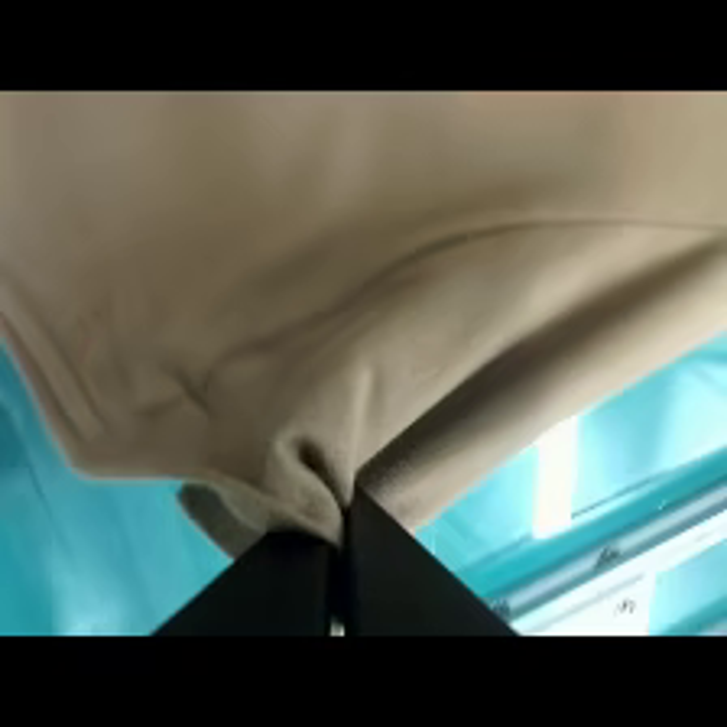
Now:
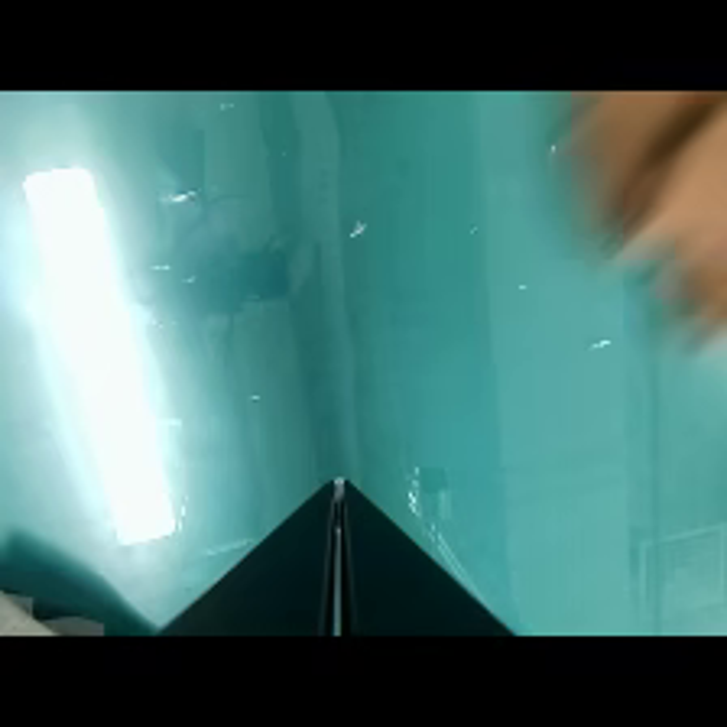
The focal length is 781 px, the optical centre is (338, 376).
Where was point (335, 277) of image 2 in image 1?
out of view
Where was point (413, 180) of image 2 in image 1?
out of view
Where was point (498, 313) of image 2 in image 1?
out of view
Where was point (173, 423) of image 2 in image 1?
out of view
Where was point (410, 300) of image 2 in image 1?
out of view
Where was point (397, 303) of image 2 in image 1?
out of view
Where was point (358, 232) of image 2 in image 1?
out of view
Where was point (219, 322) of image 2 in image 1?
out of view
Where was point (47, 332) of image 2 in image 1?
out of view
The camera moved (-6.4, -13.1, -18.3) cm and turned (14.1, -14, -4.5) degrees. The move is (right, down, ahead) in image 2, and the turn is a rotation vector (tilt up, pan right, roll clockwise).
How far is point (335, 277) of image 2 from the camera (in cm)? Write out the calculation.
In image 1: out of view, so can't triangulate
Depth by eye ≈ 35.2 cm
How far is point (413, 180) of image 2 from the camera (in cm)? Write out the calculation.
In image 1: out of view, so can't triangulate
Depth by eye ≈ 34.5 cm
